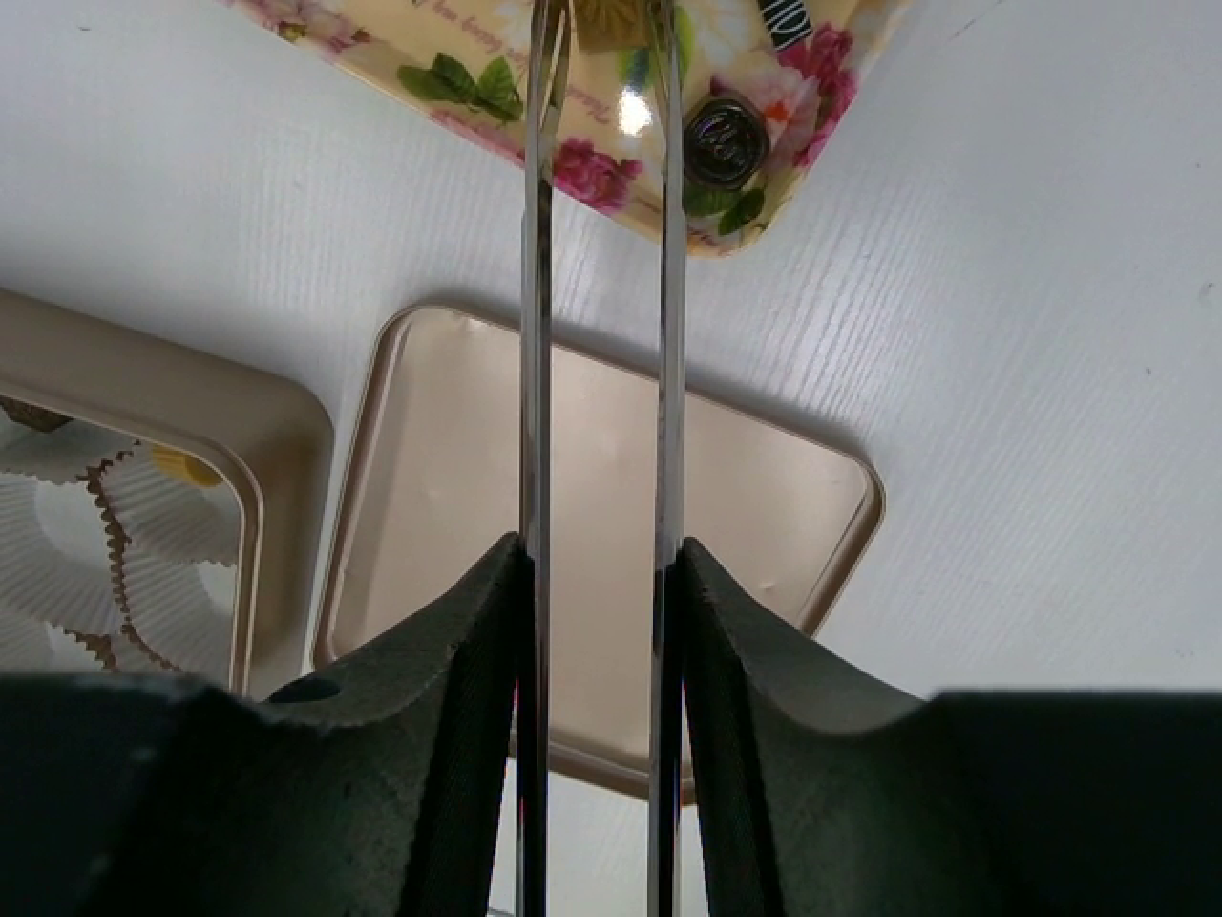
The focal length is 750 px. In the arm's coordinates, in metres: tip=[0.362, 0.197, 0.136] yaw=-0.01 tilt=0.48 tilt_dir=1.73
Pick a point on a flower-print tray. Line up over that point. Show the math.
Flower-print tray: at (443, 56)
Spot straight below the gripper: (637, 378)
Offset right in the image ≈ -0.059 m
Offset up in the image ≈ 0.098 m
Image right, in the arm's axes = (cos(yaw), sin(yaw)) = (cos(-0.01), sin(-0.01)) = (1.000, -0.010)
Image up, in the arm's axes = (-sin(yaw), cos(yaw)) = (0.010, 1.000)
Move = offset right × image right + offset up × image up = -0.059 × (1.000, -0.010) + 0.098 × (0.010, 1.000) = (-0.058, 0.099) m
New position = tip + move = (0.362, 0.197) + (-0.058, 0.099) = (0.304, 0.296) m
Distance to move = √((-0.058)² + 0.099²) = 0.115 m
Lined up already (within 0.02 m)? 0.115 ≥ 0.02, so no
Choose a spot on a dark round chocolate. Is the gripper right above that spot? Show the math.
Dark round chocolate: at (722, 134)
Spot straight below the gripper: (637, 378)
Offset right in the image ≈ 0.023 m
Offset up in the image ≈ 0.077 m
Image right, in the arm's axes = (cos(yaw), sin(yaw)) = (cos(-0.01), sin(-0.01)) = (1.000, -0.010)
Image up, in the arm's axes = (-sin(yaw), cos(yaw)) = (0.010, 1.000)
Move = offset right × image right + offset up × image up = 0.023 × (1.000, -0.010) + 0.077 × (0.010, 1.000) = (0.024, 0.077) m
New position = tip + move = (0.362, 0.197) + (0.024, 0.077) = (0.386, 0.274) m
Distance to move = √(0.024² + 0.077²) = 0.081 m
Lined up (within 0.02 m)? 0.081 ≥ 0.02, so no
